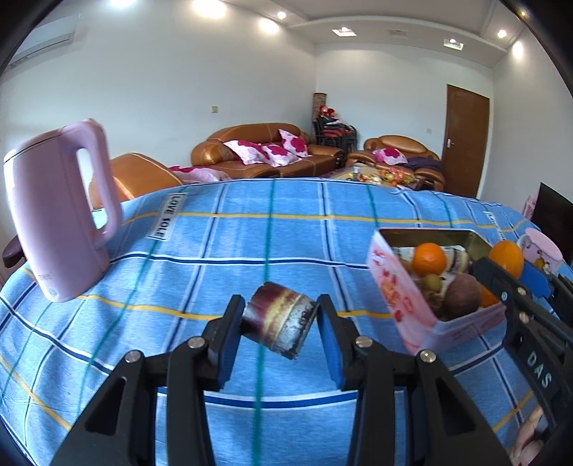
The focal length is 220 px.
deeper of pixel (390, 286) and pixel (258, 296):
Pixel (390, 286).
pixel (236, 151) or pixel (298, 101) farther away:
Pixel (298, 101).
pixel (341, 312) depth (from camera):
190mm.
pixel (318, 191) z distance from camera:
325mm.
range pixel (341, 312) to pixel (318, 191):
197mm.
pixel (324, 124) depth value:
3395mm.
